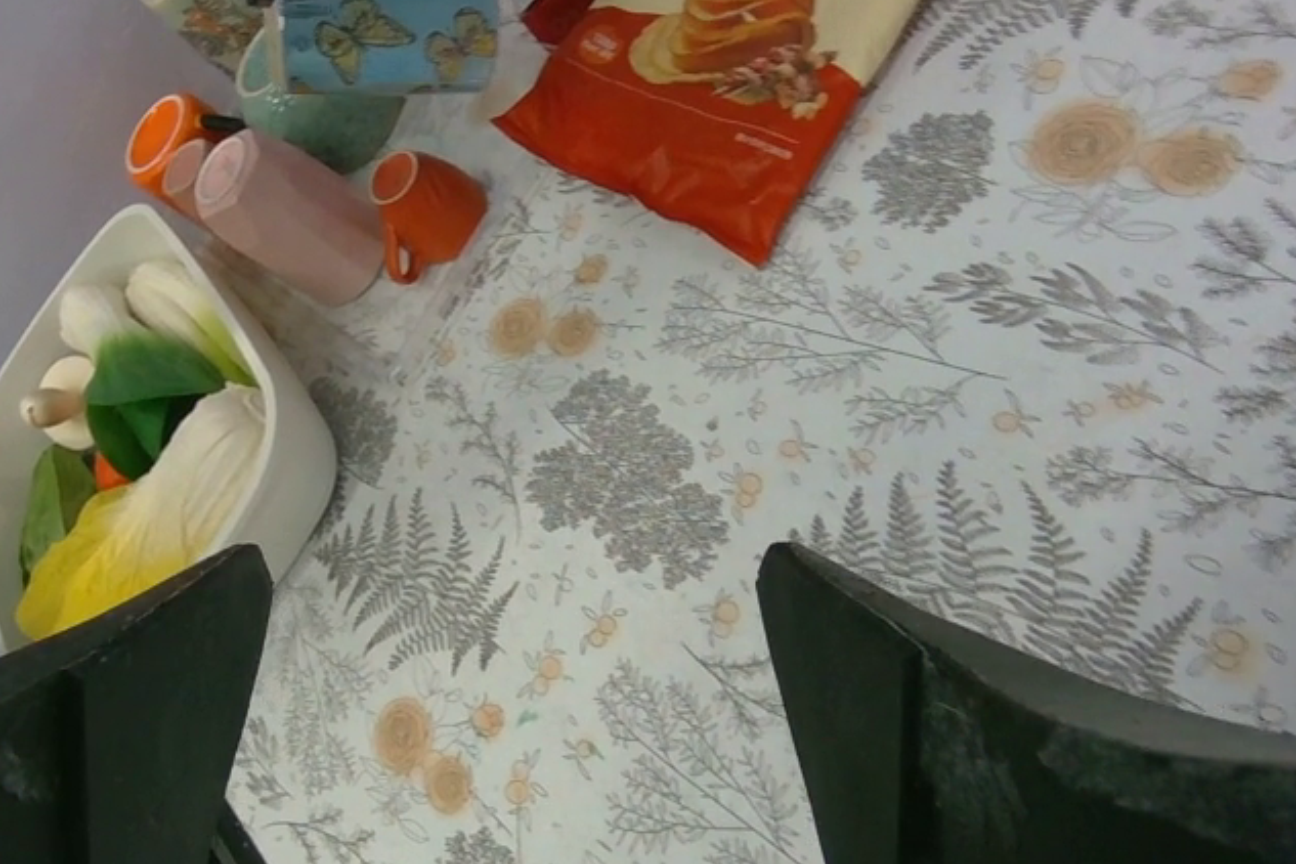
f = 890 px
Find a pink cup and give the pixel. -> (x=287, y=213)
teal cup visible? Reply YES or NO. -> YES
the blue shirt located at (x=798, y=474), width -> I can't spot any blue shirt.
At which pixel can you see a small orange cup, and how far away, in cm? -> (x=430, y=199), 54.0 cm
